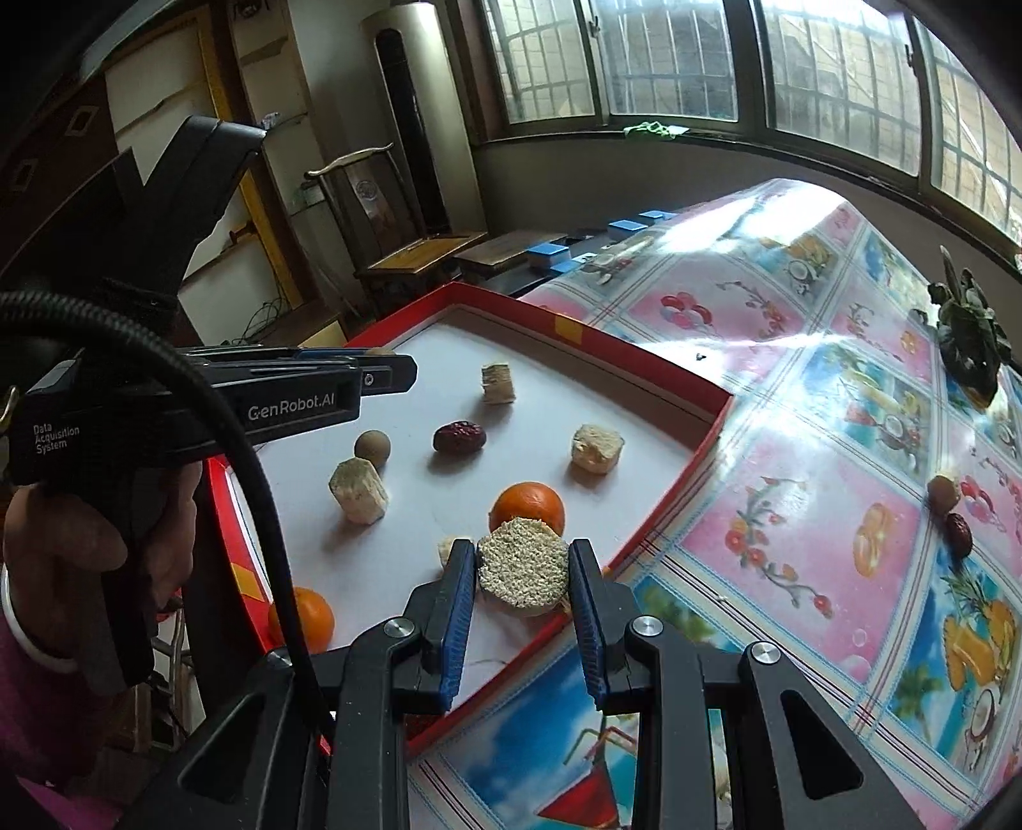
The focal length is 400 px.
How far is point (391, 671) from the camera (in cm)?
6.7
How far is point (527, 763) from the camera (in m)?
0.12
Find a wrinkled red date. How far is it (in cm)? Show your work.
Pixel: (463, 436)
Endpoints: (433, 437), (486, 437)
Size in pixels = 486 - 433 = 53 px
Physical size ~ 3.1 cm
Depth = focal length * physical size / size in pixels = 400 * 3.1 / 53 = 23.4 cm
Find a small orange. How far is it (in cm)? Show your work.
Pixel: (527, 500)
Endpoints: (493, 505), (564, 509)
Size in pixels = sqrt((564 - 493)**2 + (509 - 505)**2) = 71 px
Physical size ~ 3.1 cm
Depth = focal length * physical size / size in pixels = 400 * 3.1 / 71 = 17.5 cm
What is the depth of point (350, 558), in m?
0.20
